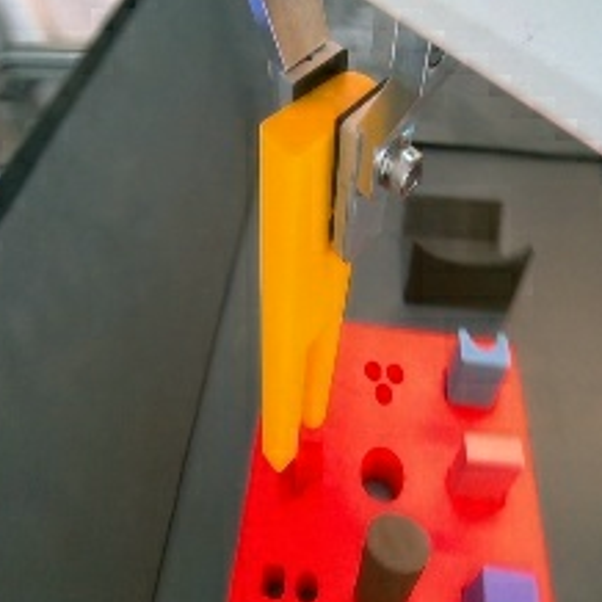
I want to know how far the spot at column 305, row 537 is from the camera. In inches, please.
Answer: 13
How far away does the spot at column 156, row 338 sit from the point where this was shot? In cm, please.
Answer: 42
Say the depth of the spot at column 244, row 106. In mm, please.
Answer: 634
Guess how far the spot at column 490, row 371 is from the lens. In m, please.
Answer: 0.35
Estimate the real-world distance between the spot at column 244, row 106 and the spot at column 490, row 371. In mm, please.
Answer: 452
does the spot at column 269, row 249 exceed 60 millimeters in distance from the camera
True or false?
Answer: True.
